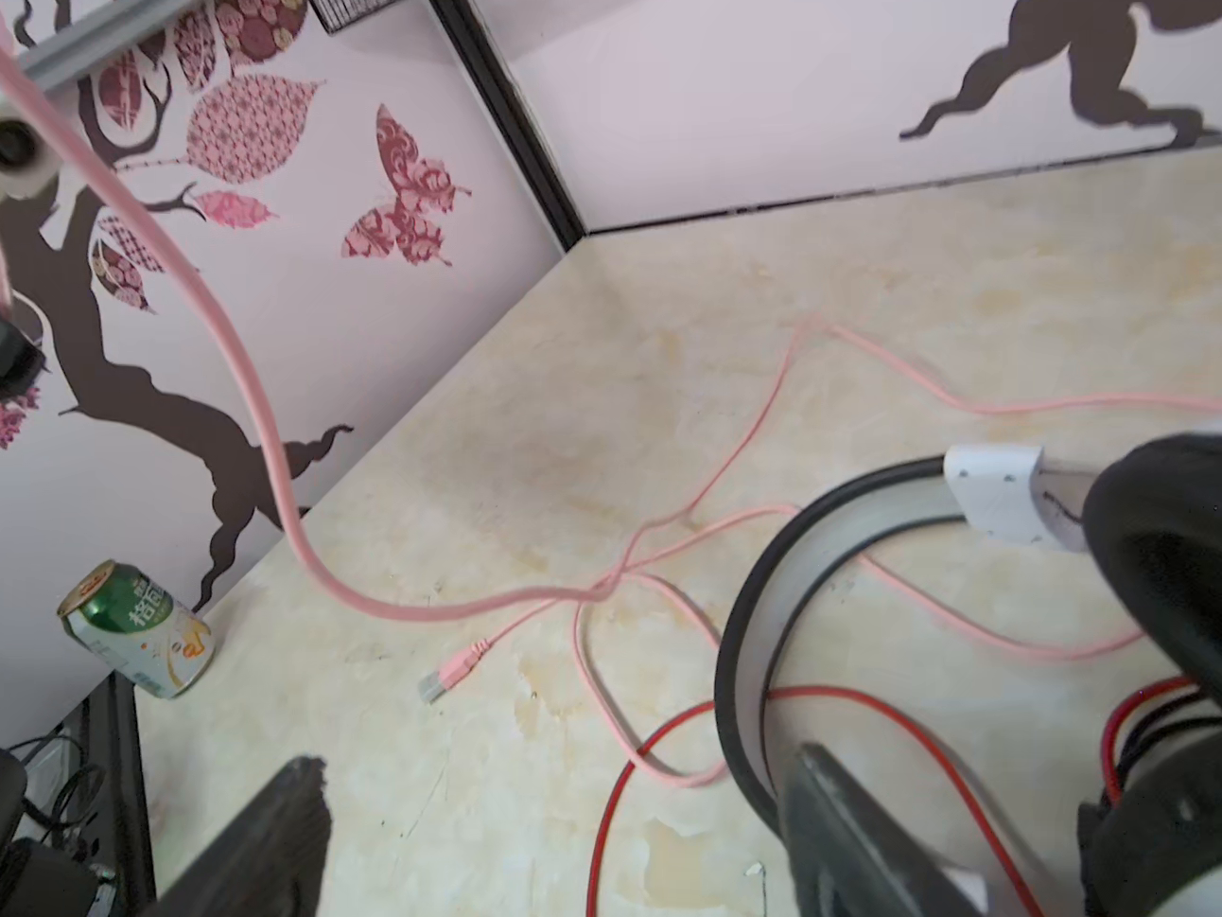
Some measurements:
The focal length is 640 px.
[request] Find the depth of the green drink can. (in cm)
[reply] ~52.1 centimetres
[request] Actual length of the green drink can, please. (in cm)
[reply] ~11.7 centimetres
